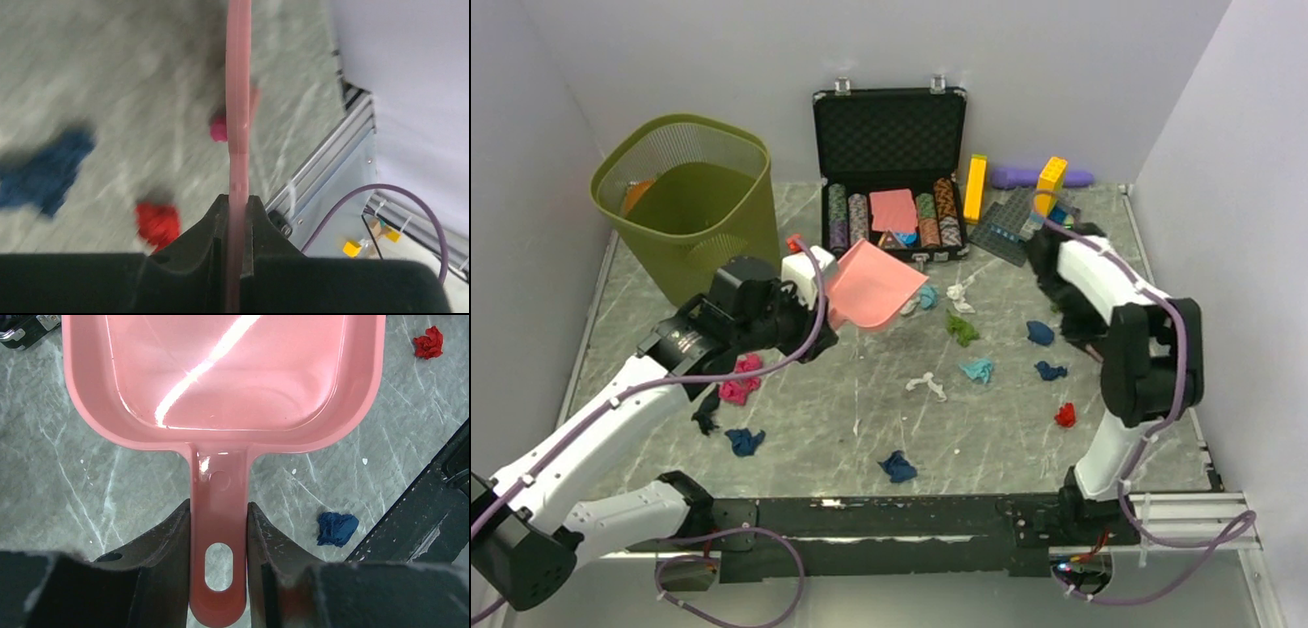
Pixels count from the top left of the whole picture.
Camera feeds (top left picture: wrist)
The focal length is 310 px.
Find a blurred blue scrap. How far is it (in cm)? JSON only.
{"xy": [40, 173], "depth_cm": 17.2}
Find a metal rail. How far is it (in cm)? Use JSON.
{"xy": [320, 170], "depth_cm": 41.3}
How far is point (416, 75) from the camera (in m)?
0.305
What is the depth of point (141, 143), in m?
0.217
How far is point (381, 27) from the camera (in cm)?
28.7
